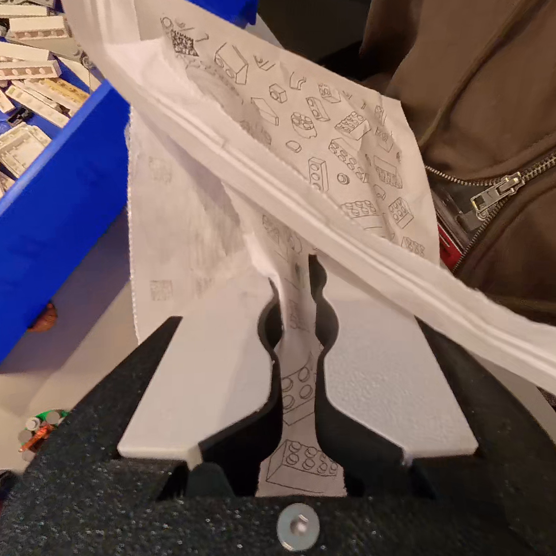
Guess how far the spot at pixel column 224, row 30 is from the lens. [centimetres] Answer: 15.1 centimetres.
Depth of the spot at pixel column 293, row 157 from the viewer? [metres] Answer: 0.174 metres.
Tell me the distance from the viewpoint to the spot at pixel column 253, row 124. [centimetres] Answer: 15.8 centimetres.
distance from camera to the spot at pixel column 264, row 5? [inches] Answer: 14.5 inches.
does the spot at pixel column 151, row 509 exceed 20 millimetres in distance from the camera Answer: Yes.
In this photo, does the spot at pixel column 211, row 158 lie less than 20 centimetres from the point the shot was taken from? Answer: Yes.
